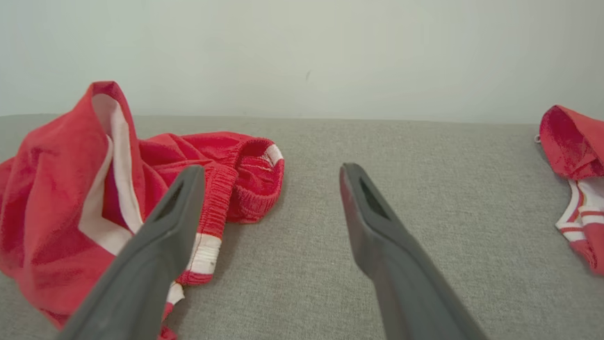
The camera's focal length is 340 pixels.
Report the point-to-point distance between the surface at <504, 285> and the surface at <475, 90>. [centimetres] 37.5 centimeters
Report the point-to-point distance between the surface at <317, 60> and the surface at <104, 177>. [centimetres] 40.4 centimeters
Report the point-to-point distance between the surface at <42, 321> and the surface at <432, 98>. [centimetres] 52.6 centimeters
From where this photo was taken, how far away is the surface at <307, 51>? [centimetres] 52.6 centimeters
